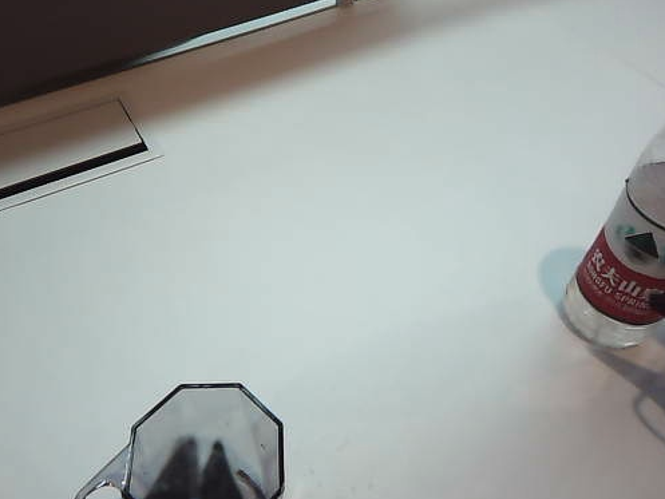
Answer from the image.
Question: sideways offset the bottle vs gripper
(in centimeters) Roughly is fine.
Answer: The arm's lateral step to align the jaws with the bottle is 24 cm right.

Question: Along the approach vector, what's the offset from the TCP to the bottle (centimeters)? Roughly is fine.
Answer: Projected onto the approach axis, the distance from the fingertips to the bottle comes to 26 cm.

